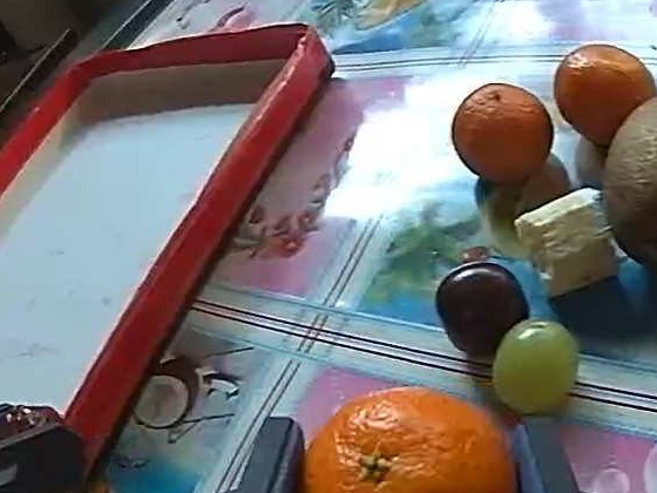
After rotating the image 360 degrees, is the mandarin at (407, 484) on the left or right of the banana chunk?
left
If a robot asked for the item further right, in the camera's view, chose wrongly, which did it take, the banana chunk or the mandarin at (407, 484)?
the mandarin
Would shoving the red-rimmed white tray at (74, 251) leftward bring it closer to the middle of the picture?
no
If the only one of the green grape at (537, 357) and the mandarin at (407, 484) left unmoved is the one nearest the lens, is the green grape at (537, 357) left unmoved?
no
